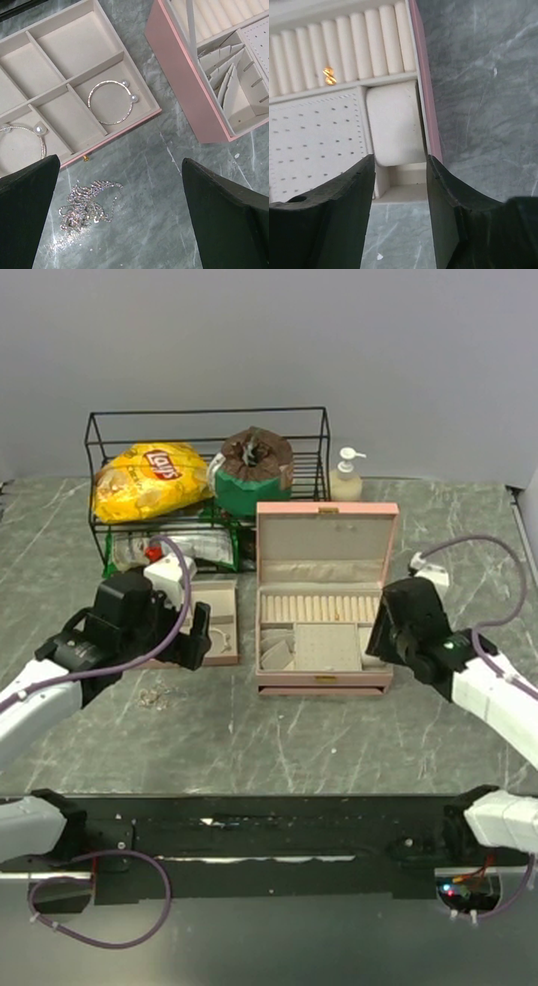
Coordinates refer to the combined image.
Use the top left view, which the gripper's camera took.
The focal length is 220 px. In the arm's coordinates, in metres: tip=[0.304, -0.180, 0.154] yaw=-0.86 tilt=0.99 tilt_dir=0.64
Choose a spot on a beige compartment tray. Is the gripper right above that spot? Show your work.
Beige compartment tray: pixel (73, 42)
Going straight down, the gripper lands at: (111, 160)
Offset right in the image ≈ -0.055 m
Offset up in the image ≈ 0.152 m
Image right, in the arm's axes = (cos(yaw), sin(yaw)) = (cos(-0.86), sin(-0.86)) = (0.652, -0.758)
Image up, in the arm's axes = (-sin(yaw), cos(yaw)) = (0.758, 0.652)
Move = offset right · image right + offset up · image up = -0.055 · (0.652, -0.758) + 0.152 · (0.758, 0.652) = (0.079, 0.141) m
Goal = tip + move = (0.304, -0.180) + (0.079, 0.141) = (0.383, -0.039) m
Distance to move = √(0.079² + 0.141²) = 0.162 m
Lined up (within 0.02 m)? 0.162 ≥ 0.02, so no
